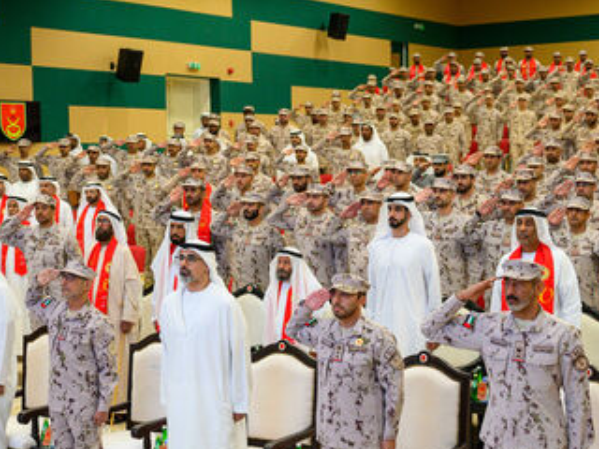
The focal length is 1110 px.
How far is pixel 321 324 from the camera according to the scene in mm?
5259

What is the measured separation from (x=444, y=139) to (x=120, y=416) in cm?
879

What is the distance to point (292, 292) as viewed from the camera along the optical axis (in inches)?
275

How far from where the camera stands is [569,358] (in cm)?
445

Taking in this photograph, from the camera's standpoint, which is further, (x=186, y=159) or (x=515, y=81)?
(x=515, y=81)

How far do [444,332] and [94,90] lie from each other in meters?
14.6

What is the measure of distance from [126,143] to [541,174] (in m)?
7.40

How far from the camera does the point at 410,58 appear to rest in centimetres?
2538

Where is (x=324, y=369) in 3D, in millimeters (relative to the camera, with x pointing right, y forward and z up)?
(118, 5166, -677)

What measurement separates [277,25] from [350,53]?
2459 millimetres

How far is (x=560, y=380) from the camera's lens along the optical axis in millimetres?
4508

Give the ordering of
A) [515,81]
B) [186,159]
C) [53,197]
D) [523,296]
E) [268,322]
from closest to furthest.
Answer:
[523,296]
[268,322]
[53,197]
[186,159]
[515,81]

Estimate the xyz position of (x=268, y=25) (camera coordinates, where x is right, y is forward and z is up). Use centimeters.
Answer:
(-60, 2173, 389)

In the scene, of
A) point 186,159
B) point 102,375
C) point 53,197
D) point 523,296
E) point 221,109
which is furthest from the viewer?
point 221,109

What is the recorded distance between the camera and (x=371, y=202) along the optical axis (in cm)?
780

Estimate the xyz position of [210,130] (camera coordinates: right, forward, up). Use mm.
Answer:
(-1147, 14346, 1219)

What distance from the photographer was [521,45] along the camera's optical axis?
2621cm

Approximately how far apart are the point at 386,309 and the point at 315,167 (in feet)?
17.5

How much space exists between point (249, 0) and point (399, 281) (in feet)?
48.8

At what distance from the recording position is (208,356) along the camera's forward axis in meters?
5.58

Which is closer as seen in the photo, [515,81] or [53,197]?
[53,197]

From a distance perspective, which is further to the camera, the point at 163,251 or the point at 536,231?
the point at 163,251

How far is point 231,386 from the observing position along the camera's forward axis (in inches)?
221
